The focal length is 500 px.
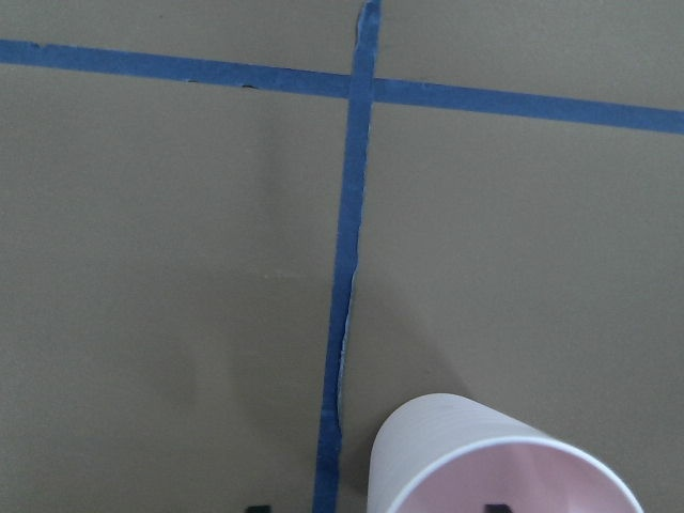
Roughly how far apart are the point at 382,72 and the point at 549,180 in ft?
0.281

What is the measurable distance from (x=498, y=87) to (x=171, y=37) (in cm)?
14.0

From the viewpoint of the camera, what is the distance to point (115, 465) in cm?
20.5

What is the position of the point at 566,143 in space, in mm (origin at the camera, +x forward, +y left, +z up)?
(215, -97, 50)

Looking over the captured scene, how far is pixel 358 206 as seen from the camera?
0.691 feet

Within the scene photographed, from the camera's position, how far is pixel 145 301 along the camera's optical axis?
0.207 m

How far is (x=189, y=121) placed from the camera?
208 millimetres

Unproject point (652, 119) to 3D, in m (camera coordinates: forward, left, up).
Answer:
(0.217, -0.136, 0.061)

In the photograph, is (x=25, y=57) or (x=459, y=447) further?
(x=25, y=57)

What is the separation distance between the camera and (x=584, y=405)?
21.5cm

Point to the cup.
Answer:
(481,461)

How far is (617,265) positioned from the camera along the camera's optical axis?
0.216 m

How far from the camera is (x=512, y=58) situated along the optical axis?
0.702ft

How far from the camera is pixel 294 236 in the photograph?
0.209m

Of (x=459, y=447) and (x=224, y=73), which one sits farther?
(x=224, y=73)

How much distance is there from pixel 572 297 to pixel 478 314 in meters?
0.042

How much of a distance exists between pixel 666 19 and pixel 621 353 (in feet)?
0.486
